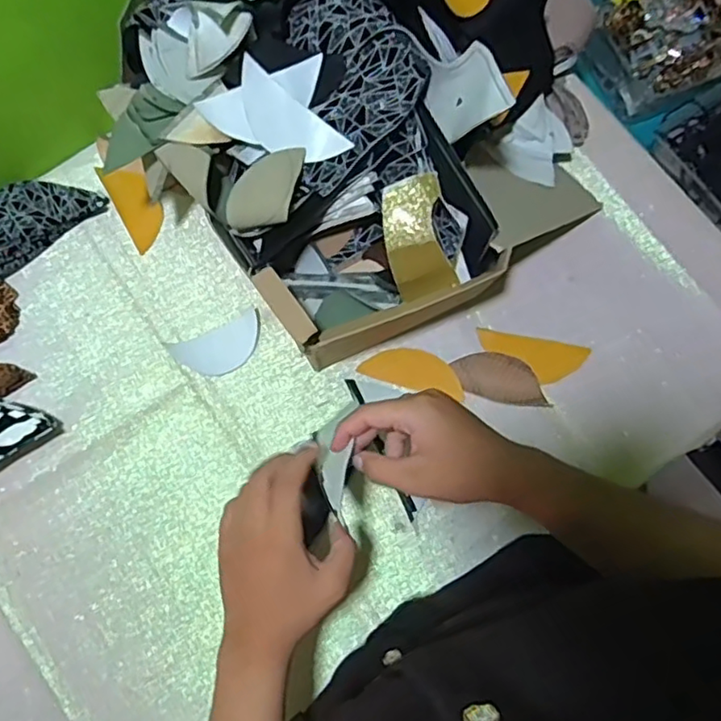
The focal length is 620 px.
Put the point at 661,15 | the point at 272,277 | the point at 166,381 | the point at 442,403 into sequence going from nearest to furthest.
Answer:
the point at 442,403 → the point at 272,277 → the point at 166,381 → the point at 661,15

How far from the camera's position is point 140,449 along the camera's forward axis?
1.892 feet

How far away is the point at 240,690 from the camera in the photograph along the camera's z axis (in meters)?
0.373

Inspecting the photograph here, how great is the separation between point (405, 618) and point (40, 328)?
0.444 meters

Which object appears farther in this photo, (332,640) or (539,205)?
(539,205)

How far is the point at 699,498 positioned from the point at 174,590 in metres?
1.162

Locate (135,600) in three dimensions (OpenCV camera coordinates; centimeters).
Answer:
(-20.7, 21.9, 54.0)

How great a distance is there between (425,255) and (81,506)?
1.271 feet

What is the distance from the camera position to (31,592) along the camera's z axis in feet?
1.766

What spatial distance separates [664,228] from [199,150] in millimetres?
457

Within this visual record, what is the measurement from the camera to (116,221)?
63.3 centimetres

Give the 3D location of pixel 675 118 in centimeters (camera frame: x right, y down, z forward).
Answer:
(36.9, -28.4, 78.2)

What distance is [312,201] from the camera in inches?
20.89

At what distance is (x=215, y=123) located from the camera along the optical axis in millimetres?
506

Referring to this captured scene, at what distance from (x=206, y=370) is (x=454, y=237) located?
0.863 feet

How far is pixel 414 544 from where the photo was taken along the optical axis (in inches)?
22.34

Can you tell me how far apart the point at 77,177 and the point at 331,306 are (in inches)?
11.85

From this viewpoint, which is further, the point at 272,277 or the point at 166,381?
the point at 166,381

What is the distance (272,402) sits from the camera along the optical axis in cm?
59.6

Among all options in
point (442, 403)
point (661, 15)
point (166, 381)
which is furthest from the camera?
point (661, 15)

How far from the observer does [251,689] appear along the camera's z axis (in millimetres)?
374

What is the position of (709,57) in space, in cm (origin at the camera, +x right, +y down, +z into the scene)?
(40.1, -35.0, 77.4)
